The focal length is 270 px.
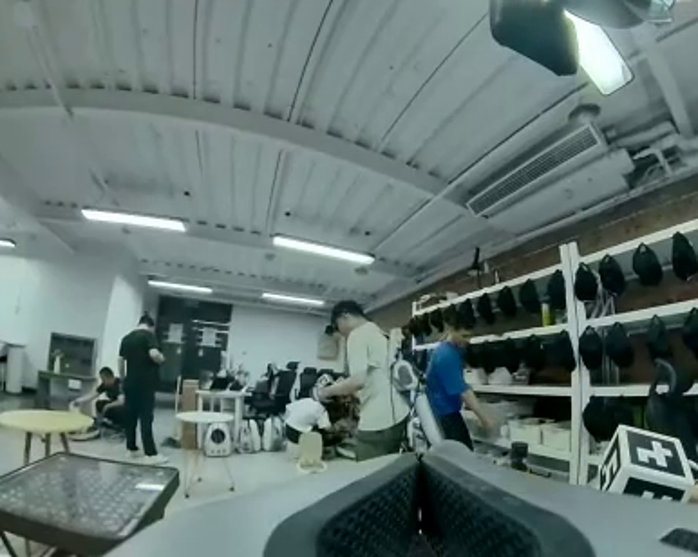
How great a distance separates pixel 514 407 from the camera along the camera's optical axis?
1.806m

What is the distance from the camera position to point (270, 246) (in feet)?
13.259

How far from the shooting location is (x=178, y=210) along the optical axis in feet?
11.368

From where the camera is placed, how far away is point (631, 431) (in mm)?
135

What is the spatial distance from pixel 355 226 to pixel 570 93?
274.8cm

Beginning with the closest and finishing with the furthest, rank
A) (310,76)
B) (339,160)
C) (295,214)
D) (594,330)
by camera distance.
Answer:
(594,330)
(310,76)
(339,160)
(295,214)

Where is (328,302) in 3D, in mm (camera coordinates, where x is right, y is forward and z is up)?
(-406, 5319, -462)

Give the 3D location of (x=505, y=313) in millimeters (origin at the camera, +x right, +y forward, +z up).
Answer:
(1237, 1922, -258)

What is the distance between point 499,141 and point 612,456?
2.475 metres

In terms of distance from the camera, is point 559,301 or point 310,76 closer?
point 559,301

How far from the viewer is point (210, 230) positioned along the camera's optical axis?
12.540 feet

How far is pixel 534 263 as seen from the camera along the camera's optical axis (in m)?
2.487

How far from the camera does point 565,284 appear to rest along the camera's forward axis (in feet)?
4.888

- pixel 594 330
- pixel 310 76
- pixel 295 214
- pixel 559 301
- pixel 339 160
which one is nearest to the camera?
pixel 594 330

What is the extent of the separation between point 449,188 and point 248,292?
4.180 m

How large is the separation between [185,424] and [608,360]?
4812 mm

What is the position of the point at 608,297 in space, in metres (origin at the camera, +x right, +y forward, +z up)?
(2.092, 1.603, -0.080)

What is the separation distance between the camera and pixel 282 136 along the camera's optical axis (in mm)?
2072

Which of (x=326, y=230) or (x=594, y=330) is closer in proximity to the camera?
(x=594, y=330)

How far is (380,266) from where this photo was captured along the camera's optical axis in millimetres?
4452

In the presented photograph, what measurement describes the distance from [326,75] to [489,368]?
8.362ft

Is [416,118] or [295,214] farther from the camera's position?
[295,214]

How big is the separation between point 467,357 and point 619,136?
232.2cm
